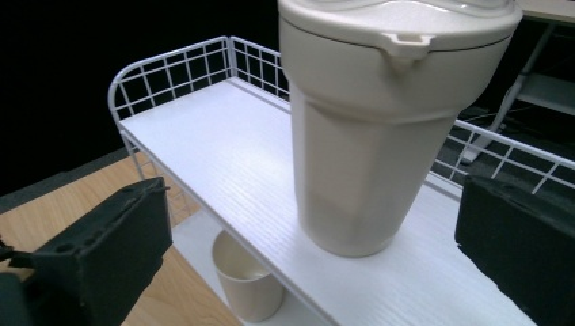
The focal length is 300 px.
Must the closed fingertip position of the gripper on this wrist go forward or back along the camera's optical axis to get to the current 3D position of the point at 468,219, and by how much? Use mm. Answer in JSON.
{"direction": "back", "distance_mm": 30}

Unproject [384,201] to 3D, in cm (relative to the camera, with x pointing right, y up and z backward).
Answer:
(4.8, -1.9, -14.5)

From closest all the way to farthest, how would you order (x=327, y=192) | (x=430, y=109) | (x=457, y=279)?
(x=430, y=109) < (x=327, y=192) < (x=457, y=279)

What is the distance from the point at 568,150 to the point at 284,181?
2.12 meters

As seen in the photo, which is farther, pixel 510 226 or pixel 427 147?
pixel 427 147

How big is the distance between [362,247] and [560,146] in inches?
83.82

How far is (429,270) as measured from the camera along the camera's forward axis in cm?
17.9

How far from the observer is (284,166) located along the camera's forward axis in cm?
24.9

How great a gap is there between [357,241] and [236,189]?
0.336ft

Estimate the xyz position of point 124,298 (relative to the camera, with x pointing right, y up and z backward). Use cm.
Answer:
(-3.6, -3.0, -6.5)

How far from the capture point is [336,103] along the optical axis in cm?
11.1

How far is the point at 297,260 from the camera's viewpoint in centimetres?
18.4

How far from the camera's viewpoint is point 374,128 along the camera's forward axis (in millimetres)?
113

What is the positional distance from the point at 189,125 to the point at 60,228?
32.0 centimetres

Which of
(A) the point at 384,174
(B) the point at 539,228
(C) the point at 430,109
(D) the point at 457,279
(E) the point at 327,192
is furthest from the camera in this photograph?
(D) the point at 457,279

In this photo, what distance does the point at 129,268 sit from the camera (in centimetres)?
6.6

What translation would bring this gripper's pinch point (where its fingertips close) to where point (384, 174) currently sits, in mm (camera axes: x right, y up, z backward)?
(34, 1, -18)

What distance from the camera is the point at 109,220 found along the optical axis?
6.2 centimetres

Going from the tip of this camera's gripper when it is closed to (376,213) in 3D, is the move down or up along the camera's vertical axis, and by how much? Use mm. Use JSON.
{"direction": "down", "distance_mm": 20}

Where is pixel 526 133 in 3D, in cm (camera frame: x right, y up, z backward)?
(143.5, 17.3, -174.9)

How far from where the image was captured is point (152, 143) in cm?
27.2

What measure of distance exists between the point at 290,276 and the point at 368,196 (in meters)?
0.07

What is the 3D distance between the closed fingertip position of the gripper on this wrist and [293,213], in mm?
103

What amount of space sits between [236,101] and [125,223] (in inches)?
11.06

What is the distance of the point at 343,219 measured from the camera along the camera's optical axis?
158 mm

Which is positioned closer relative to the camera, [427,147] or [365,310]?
[427,147]

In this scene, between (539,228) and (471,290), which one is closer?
(539,228)
